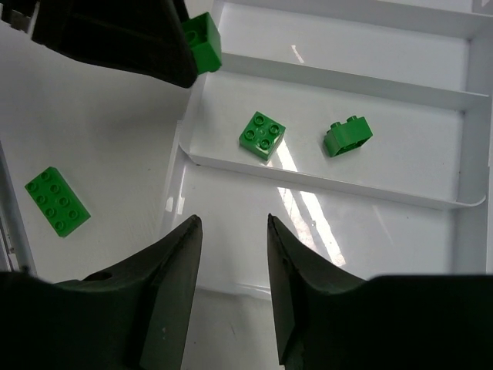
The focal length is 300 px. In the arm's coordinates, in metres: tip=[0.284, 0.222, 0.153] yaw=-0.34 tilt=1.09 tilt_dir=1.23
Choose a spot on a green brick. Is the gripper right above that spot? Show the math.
Green brick: pixel (62, 208)
Where the gripper would land: (241, 236)
Error right in the image ≈ -0.171 m
Error up in the image ≈ 0.024 m
Image right, in the arm's axes = (cos(yaw), sin(yaw)) = (cos(-0.34), sin(-0.34)) = (0.943, -0.333)
Image up, in the arm's axes = (-sin(yaw), cos(yaw)) = (0.333, 0.943)
Move = error right * image right + error up * image up = -0.171 * (0.943, -0.333) + 0.024 * (0.333, 0.943) = (-0.153, 0.080) m
New position = tip + move = (0.284, 0.222) + (-0.153, 0.080) = (0.131, 0.302) m
Length of the move = sqrt((-0.153)^2 + 0.080^2) = 0.173 m
Lined up (within 0.02 m)? 0.173 >= 0.02, so no
